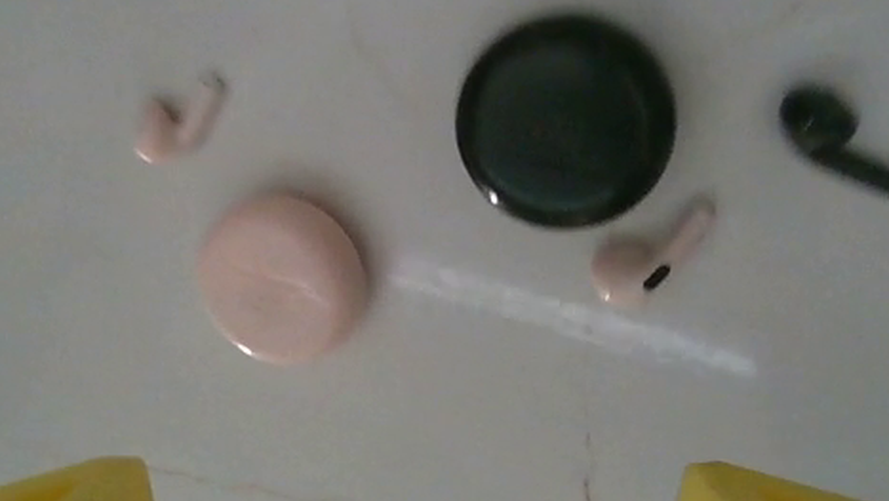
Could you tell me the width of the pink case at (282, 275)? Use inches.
1.9 in

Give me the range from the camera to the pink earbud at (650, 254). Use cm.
18.0 cm

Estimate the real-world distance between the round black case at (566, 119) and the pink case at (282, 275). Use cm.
8.8 cm

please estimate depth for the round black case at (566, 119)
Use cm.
16.6 cm

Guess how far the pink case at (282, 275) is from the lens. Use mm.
205 mm

